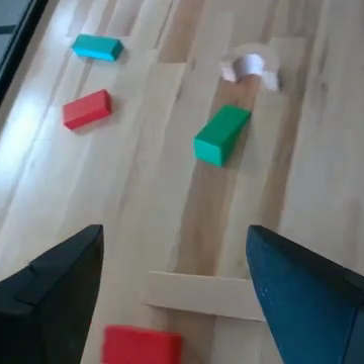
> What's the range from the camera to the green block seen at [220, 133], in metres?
Approx. 0.317 metres
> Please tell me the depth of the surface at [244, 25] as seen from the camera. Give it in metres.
Approx. 0.378 metres
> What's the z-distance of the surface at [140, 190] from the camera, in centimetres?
Approx. 34.2 centimetres
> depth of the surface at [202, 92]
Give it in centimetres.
Approx. 36.3 centimetres
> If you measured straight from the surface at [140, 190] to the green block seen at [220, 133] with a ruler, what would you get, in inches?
Approx. 3.9 inches
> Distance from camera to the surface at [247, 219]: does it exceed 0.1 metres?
Yes
